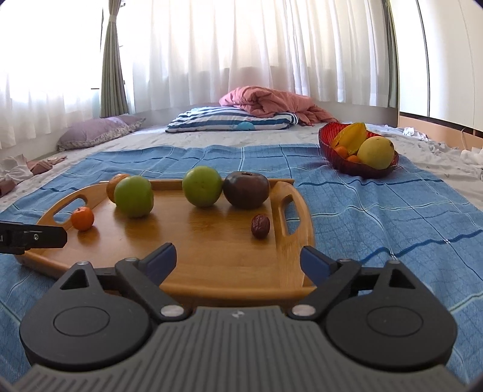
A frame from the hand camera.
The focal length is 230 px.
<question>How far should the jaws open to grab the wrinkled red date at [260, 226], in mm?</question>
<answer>21 millimeters</answer>
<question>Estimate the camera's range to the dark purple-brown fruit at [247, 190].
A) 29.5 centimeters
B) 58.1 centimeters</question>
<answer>A</answer>
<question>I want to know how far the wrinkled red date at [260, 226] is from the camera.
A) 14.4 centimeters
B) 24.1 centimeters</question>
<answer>B</answer>
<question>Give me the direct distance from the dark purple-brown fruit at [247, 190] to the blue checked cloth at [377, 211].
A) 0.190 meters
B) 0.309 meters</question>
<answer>A</answer>
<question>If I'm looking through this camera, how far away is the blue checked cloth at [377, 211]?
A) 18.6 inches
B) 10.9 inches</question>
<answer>B</answer>
